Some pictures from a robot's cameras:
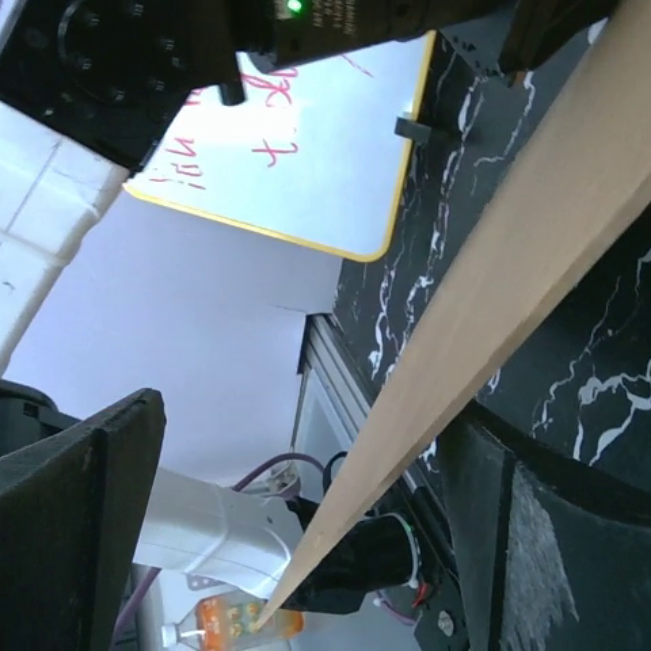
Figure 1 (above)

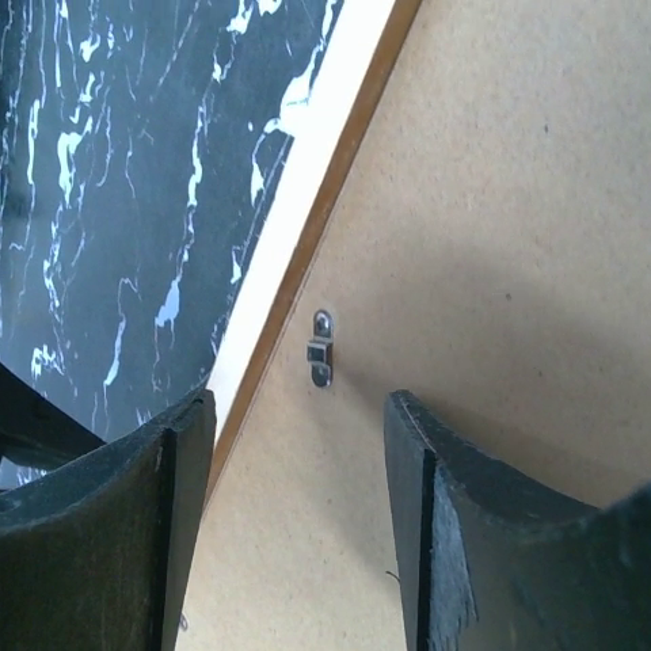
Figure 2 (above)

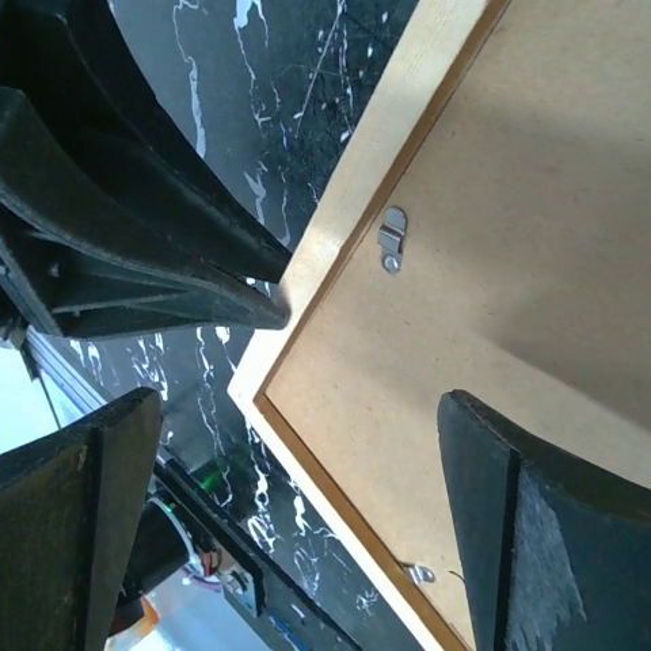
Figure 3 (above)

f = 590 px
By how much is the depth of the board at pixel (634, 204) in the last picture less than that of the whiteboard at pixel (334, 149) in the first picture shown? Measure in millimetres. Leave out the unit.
365
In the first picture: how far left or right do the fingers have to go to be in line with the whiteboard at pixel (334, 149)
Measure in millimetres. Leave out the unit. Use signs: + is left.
-19
